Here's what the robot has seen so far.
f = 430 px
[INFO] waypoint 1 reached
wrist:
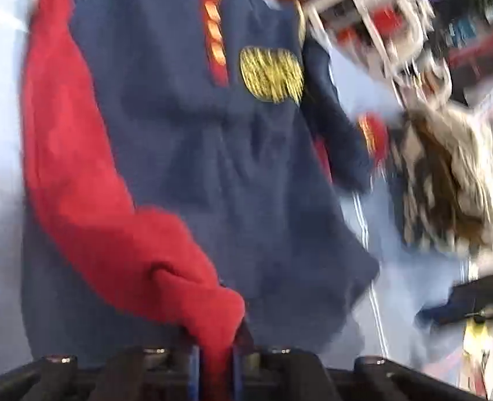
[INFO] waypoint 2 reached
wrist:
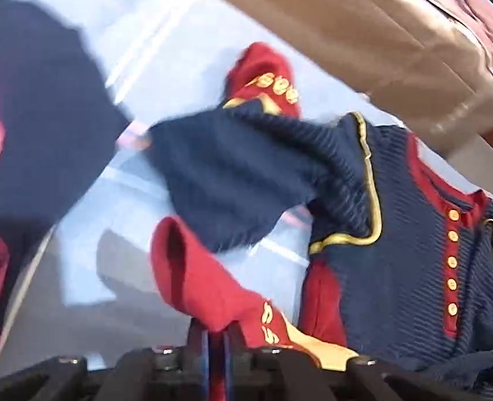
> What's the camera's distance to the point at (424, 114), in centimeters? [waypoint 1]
about 65.6 cm
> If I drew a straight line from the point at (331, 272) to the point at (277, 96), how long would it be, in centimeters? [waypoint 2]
about 15.2 cm
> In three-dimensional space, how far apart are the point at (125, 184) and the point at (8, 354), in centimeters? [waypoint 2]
about 14.4 cm
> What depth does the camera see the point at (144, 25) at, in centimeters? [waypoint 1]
about 31.2 cm
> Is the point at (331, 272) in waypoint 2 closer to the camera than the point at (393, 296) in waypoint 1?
yes
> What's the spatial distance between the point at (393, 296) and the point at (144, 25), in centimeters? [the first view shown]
about 44.7 cm
